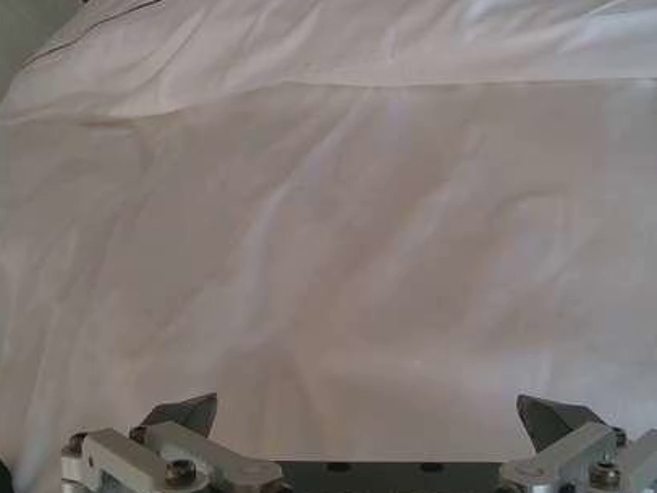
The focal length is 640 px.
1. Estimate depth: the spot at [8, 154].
I'd say 1039 millimetres.
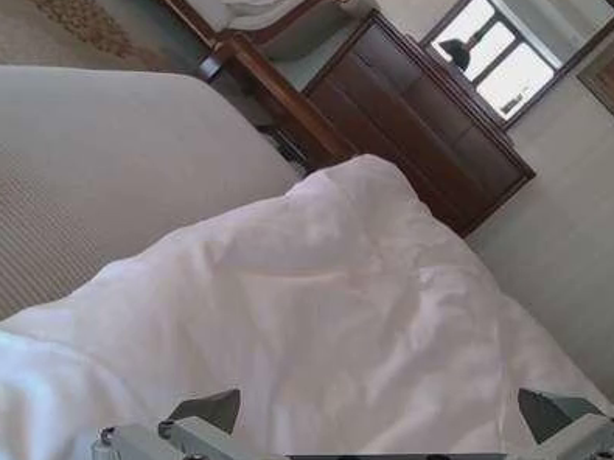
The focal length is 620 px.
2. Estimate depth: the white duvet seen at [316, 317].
I'd say 692 millimetres.
